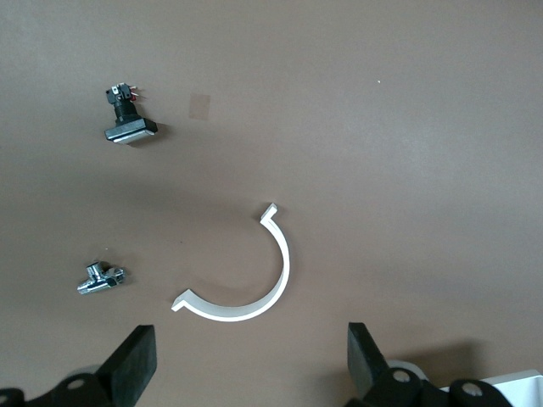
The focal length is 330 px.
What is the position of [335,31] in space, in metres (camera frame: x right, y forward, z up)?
(0.071, 0.378, 0.203)

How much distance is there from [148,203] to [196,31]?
0.216 meters

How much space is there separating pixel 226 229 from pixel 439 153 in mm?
287

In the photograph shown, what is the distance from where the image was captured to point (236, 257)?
17.33 inches

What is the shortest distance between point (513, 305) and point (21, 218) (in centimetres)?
68.0

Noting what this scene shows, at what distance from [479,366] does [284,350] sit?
292 mm

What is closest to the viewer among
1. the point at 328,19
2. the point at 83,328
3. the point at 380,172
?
the point at 328,19

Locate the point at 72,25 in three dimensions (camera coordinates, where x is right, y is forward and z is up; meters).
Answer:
(-0.230, 0.372, 0.207)

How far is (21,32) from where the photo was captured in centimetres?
37.3

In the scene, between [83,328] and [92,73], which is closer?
[92,73]

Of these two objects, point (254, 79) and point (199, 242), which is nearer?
point (254, 79)

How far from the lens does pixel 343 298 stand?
456 millimetres

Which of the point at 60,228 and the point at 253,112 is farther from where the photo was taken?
the point at 60,228

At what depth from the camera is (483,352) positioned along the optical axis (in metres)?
0.478

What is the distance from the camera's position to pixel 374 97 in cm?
39.5

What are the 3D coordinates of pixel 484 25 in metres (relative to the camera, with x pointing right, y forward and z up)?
(0.243, 0.377, 0.211)

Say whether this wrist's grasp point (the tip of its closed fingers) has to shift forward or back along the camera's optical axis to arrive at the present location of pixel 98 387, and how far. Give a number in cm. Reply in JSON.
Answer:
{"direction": "back", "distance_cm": 6.3}

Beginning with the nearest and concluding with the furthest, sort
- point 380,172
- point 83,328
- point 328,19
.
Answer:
point 328,19, point 380,172, point 83,328

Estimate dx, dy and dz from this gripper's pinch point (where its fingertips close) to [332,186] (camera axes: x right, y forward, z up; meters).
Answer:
(0.084, 0.255, 0.088)

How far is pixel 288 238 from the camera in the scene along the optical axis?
43.5 cm

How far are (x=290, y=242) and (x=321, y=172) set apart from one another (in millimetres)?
100

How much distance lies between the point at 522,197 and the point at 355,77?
26.8 cm

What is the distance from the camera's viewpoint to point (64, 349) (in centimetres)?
47.1

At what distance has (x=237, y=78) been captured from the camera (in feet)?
1.273

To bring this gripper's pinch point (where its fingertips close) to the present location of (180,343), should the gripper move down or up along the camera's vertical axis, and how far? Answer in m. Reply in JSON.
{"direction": "down", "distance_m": 0.135}

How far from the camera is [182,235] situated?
43.3 centimetres

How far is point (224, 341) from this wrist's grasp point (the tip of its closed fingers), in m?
0.339
